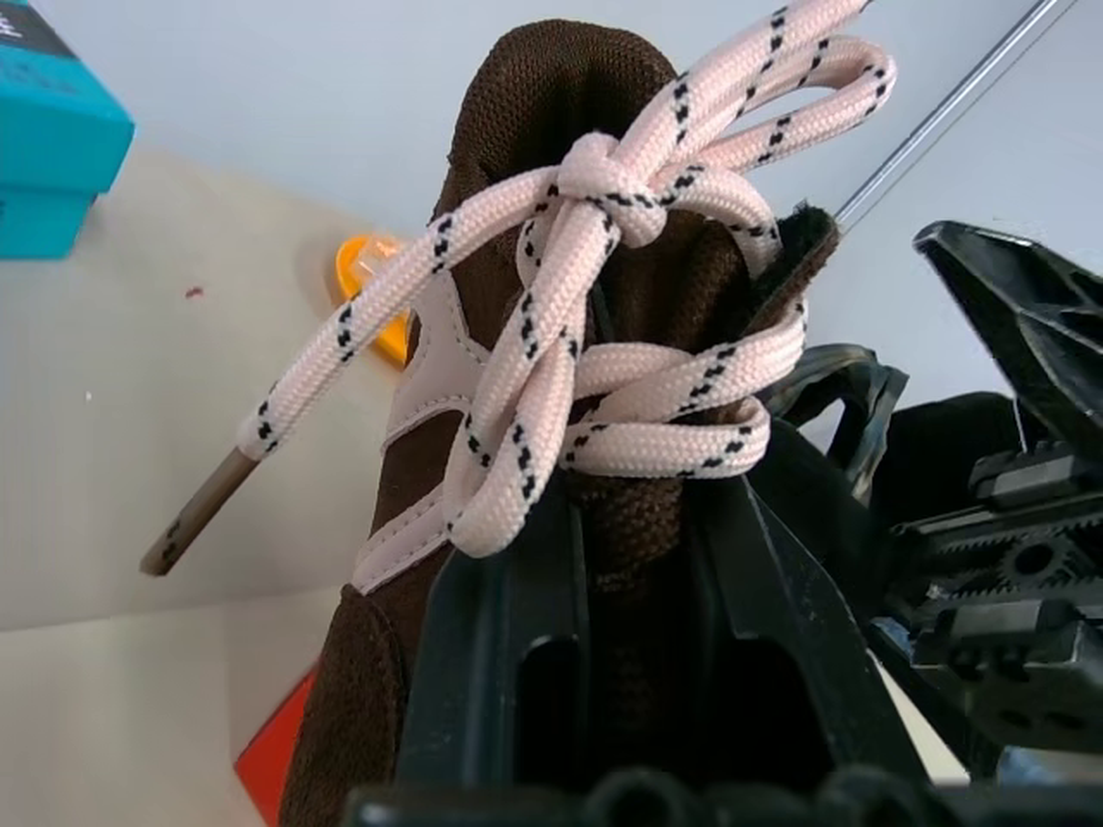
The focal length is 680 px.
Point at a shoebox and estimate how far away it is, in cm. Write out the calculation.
Pixel: (66, 133)
Edge pixels: (67, 45), (67, 254)
Apparent size = 254 - 45 = 209 px
Physical size: about 10.4 cm
Distance = focal length * physical size / apparent size = 680 * 10.4 / 209 = 33.8 cm
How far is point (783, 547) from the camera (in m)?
0.065
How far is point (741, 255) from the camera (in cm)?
7.1
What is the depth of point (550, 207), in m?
0.069
